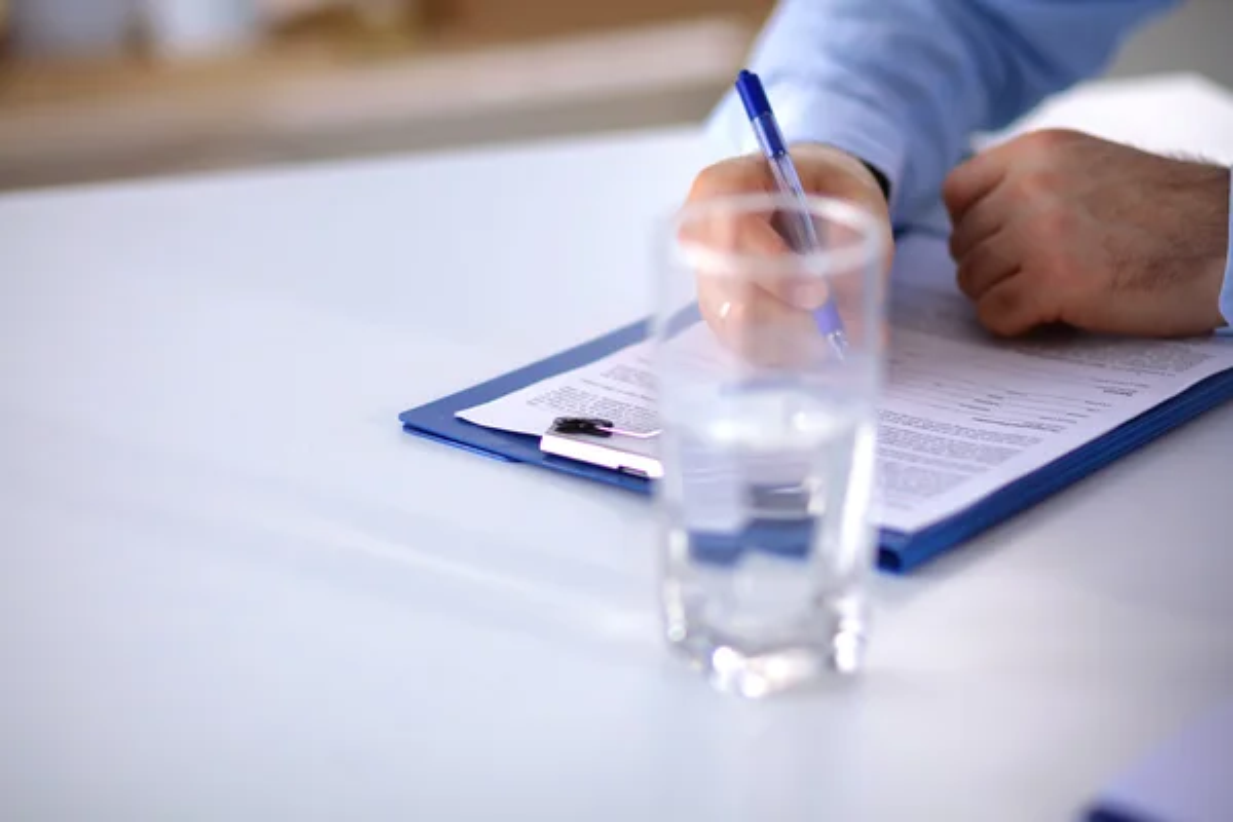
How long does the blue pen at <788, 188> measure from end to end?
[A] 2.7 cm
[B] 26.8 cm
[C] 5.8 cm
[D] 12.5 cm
D
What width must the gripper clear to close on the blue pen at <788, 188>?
0.8 cm
